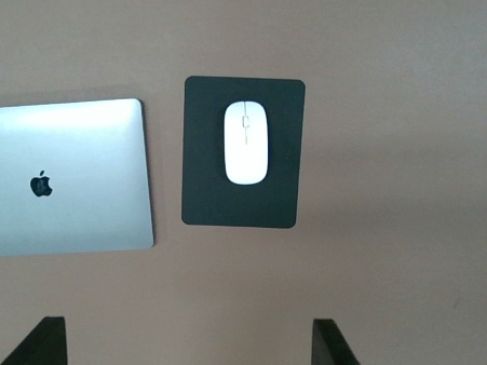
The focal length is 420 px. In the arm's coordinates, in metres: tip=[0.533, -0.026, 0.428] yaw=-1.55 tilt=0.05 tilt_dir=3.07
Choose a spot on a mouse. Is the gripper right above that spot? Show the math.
Mouse: at (246, 144)
Going straight down, the gripper lands at: (209, 182)
Error right in the image ≈ 0.051 m
Error up in the image ≈ 0.055 m
Image right, in the arm's axes = (cos(yaw), sin(yaw)) = (cos(-1.55), sin(-1.55)) = (0.021, -1.000)
Image up, in the arm's axes = (-sin(yaw), cos(yaw)) = (1.000, 0.021)
Move = error right × image right + error up × image up = 0.051 × (0.021, -1.000) + 0.055 × (1.000, 0.021) = (0.056, -0.050) m
New position = tip + move = (0.533, -0.026) + (0.056, -0.050) = (0.589, -0.076) m
Length of the move = √(0.056² + (-0.050)²) = 0.075 m
Lined up (within 0.02 m)? 0.075 ≥ 0.02, so no
